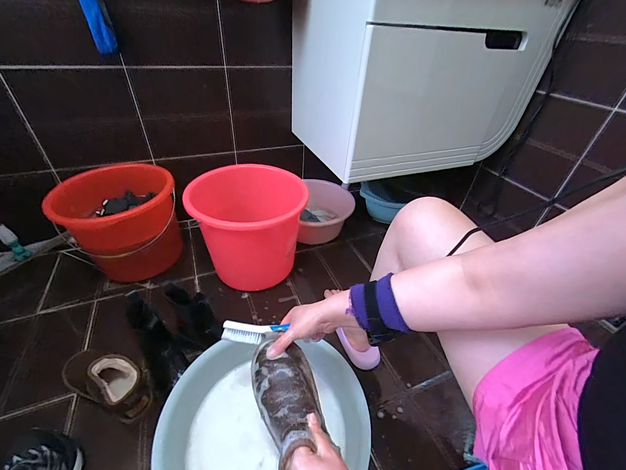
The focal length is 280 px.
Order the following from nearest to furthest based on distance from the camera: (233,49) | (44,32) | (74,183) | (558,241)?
(558,241)
(44,32)
(74,183)
(233,49)

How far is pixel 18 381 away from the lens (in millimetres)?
712

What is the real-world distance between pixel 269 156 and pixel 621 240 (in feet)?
3.837

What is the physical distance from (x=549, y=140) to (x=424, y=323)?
1009mm

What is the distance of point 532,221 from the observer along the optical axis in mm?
1117

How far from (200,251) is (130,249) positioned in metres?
0.241

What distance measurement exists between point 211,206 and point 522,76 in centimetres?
102.4

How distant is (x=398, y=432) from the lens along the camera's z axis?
659 mm

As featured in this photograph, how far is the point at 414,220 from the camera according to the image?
496 millimetres

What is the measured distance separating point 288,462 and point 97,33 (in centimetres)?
109.6

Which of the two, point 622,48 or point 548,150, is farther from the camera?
point 548,150

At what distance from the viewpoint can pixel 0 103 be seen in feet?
2.744

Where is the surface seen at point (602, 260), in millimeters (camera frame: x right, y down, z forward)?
(232, 21, 226)

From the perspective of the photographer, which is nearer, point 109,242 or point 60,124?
point 109,242

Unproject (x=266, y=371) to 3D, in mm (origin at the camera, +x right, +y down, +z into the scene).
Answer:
(-75, 219, 454)

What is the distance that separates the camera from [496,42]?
0.751 metres

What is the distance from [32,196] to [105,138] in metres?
0.323

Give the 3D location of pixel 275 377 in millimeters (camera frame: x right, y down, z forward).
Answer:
(-60, 224, 444)

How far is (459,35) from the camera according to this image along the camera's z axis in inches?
28.35

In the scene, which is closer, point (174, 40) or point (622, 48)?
point (622, 48)

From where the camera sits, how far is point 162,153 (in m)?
1.091

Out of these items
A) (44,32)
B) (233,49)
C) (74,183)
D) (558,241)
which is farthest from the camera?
(233,49)

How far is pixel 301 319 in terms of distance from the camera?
1.562 feet
